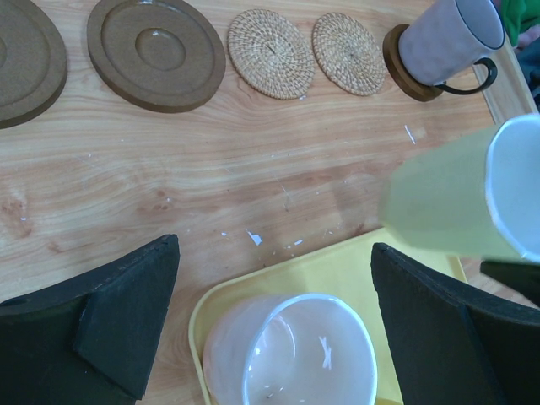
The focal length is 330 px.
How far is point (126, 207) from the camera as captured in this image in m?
0.24

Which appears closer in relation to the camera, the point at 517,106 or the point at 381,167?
the point at 381,167

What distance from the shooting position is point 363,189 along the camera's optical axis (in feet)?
1.15

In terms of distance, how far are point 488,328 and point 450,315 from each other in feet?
0.05

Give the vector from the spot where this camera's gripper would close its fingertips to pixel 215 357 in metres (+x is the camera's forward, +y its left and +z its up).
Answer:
(0.056, 0.037, -0.076)

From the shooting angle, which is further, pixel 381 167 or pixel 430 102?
pixel 430 102

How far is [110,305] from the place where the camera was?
8.9 cm

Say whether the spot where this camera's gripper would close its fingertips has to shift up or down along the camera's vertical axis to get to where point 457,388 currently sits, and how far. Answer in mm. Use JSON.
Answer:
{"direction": "down", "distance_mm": 25}

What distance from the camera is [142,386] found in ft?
0.36

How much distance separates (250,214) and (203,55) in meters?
0.15

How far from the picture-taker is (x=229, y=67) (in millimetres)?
309

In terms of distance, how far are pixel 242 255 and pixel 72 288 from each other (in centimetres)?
18.9

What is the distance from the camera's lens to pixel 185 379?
0.754ft

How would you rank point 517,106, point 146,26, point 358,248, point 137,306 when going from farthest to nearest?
1. point 517,106
2. point 358,248
3. point 146,26
4. point 137,306

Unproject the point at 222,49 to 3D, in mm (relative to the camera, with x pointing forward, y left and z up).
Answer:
(298, 48, 142)

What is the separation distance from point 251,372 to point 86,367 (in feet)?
0.61

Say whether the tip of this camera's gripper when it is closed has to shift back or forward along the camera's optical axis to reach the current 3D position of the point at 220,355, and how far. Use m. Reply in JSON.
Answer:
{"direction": "forward", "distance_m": 0.049}

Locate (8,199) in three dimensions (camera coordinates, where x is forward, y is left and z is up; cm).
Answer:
(20.8, 17.1, 0.4)

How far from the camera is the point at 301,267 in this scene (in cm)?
29.0

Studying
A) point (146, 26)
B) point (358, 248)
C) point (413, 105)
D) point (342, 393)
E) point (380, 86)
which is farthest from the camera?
point (413, 105)

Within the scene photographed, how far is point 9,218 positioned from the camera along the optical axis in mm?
206

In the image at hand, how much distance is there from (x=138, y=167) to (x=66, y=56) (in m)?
0.10

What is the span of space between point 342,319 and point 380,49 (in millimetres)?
363

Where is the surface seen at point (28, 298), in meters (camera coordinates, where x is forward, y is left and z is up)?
(0.076, 0.058, -0.022)

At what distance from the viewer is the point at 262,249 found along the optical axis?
281 millimetres

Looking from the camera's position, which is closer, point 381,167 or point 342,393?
point 342,393

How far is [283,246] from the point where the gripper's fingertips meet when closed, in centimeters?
14.2
